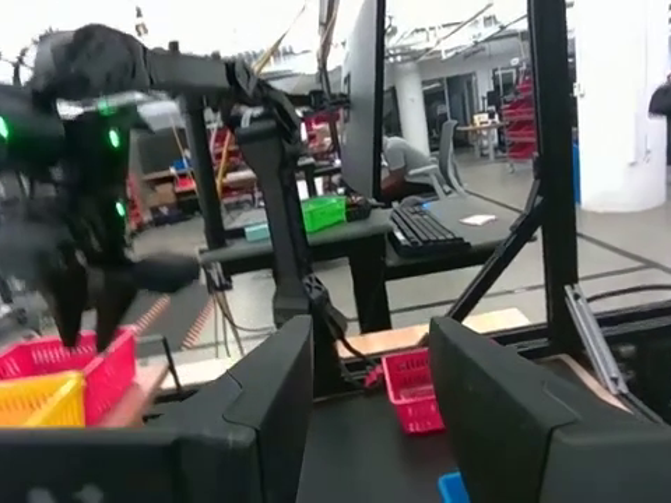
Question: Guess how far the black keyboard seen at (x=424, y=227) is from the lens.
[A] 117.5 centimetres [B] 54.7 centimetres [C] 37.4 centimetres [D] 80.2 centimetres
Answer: A

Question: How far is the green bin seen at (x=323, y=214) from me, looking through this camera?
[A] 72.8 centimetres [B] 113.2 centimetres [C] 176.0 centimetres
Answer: B

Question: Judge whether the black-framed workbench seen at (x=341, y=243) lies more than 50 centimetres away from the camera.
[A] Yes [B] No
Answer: A

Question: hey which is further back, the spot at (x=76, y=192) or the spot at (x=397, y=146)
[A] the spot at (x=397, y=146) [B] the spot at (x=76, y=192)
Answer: A

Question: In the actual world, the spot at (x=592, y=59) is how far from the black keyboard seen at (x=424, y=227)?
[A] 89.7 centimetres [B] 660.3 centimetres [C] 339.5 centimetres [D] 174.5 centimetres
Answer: C

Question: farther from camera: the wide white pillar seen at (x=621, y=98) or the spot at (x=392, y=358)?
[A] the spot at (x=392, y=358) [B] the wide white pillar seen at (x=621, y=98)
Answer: B

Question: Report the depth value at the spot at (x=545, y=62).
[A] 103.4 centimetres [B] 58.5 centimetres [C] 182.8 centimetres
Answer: B

